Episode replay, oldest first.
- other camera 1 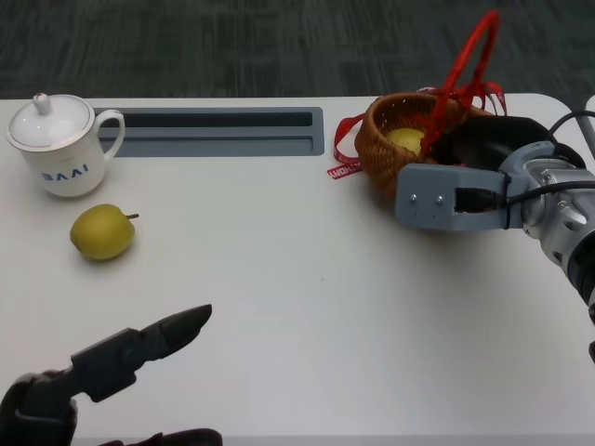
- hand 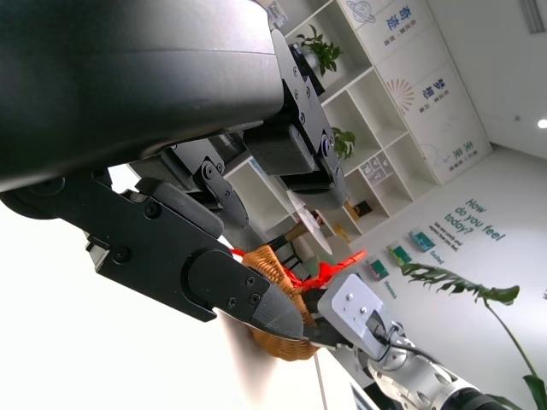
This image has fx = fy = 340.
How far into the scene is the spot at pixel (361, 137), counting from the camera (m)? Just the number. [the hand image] 3.8
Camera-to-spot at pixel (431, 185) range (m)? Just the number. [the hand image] 3.8
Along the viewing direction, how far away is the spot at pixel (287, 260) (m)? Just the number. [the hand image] 3.6
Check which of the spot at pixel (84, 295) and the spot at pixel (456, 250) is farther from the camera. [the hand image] spot at pixel (456, 250)
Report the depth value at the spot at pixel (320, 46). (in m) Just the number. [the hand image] 3.3
